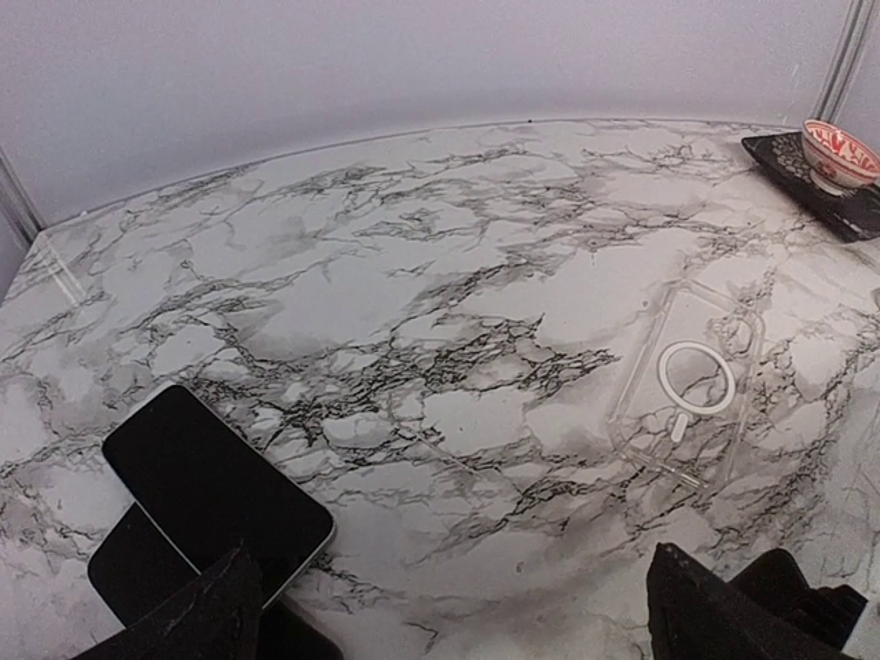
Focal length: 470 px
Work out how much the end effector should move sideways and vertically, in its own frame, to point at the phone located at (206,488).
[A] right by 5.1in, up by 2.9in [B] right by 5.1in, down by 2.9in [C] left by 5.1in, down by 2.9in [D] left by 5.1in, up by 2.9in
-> C
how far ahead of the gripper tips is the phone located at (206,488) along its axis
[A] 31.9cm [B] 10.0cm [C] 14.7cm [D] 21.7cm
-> B
